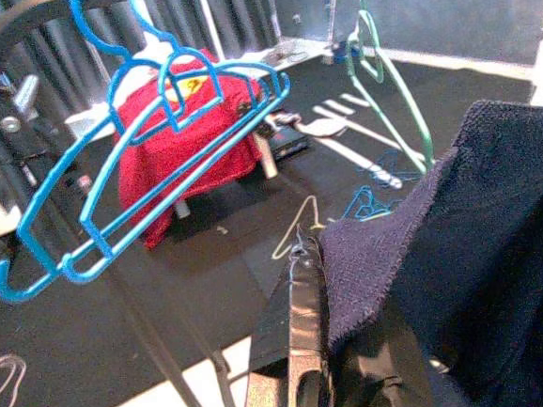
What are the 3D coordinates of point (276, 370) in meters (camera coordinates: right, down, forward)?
(0.001, 0.028, 0.063)

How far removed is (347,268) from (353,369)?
0.064 feet

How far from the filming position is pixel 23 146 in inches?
11.17

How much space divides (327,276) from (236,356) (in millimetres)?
1052

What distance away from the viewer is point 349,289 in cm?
6.9

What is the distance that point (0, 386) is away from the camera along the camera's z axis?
115.5cm

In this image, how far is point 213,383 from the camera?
39.33 inches

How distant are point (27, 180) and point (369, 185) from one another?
1.383m

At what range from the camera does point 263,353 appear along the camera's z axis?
0.068 meters

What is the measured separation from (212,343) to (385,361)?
3.664ft

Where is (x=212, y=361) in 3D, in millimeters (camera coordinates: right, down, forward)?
(-138, 372, 901)

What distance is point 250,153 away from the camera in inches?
58.39

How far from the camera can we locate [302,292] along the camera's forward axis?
0.073m

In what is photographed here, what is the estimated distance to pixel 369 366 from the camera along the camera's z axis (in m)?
0.060

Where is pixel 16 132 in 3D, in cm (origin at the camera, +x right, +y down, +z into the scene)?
(-18.5, -5.2, 28.1)

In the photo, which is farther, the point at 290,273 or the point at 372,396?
the point at 290,273

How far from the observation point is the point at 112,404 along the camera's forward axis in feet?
3.355
